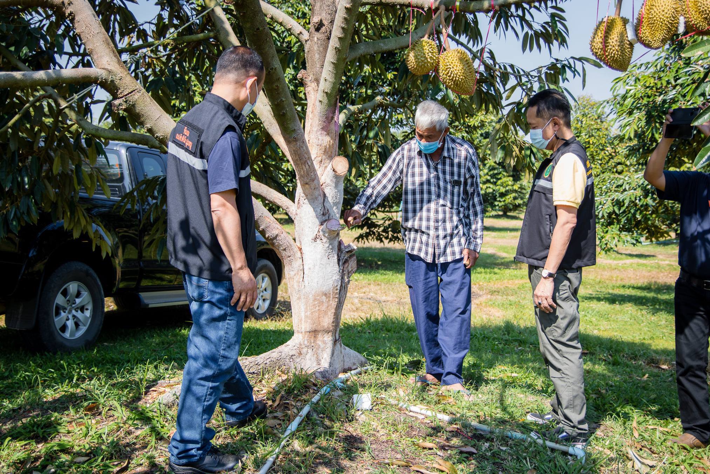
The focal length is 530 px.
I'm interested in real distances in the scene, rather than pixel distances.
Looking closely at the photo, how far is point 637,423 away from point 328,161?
270cm

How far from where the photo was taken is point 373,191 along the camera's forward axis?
3855 mm

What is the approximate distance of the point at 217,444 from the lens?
284 cm

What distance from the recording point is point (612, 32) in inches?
88.6

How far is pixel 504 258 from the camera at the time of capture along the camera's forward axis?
16.7m

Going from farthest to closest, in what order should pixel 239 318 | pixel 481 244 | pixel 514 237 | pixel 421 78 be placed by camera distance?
pixel 514 237 > pixel 421 78 > pixel 481 244 > pixel 239 318

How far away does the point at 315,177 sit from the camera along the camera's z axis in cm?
341

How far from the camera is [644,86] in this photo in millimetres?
7734

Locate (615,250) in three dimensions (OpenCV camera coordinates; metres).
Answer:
(4.67, 0.24, 9.51)

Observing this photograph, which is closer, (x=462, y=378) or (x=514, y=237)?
(x=462, y=378)

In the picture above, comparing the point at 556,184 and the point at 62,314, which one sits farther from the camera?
the point at 62,314

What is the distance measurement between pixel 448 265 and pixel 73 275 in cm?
321

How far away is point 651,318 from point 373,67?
265 inches

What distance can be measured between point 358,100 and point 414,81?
482 centimetres

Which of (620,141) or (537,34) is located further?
(620,141)

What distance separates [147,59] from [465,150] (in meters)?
3.02

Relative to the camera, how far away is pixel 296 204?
3656 mm

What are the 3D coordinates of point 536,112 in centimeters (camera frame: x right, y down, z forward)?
(110, -75, 319)

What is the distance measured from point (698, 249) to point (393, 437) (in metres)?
2.11

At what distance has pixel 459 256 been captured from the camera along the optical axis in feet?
12.0

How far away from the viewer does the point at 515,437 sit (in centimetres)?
306

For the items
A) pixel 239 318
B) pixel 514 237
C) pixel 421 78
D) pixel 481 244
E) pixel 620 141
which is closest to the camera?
pixel 239 318

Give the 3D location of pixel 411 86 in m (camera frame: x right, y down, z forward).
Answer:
(0.52, -1.38, 4.88)
